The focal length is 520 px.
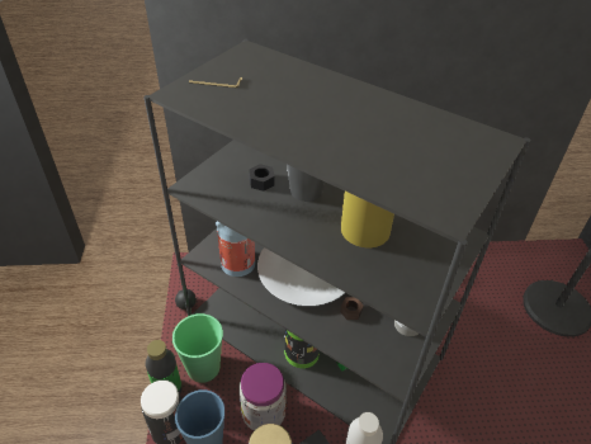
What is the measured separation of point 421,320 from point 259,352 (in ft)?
1.433

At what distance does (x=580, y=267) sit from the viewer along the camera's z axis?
3.304ft

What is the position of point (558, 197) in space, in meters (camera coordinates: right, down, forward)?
(1.263, -0.120, 2.508)

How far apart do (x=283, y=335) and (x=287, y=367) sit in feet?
0.223

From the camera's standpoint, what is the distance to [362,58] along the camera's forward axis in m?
1.101

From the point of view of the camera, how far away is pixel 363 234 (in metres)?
0.728

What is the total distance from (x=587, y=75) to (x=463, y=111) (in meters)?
0.281

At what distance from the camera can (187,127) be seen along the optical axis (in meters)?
1.197

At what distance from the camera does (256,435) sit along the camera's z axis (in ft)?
2.633

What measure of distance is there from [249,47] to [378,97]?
23.4 centimetres

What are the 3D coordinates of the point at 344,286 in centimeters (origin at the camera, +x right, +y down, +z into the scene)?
(6.5, 8.4, 69.8)

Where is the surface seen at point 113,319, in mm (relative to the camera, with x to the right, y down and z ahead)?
(-682, 362, 1977)

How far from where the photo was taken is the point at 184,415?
849 mm

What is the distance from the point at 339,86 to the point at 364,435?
51.6cm

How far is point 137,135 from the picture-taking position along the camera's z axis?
2.789 metres

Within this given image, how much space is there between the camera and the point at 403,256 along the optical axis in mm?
736

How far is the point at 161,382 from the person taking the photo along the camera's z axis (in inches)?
33.26

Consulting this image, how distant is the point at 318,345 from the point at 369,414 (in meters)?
0.124
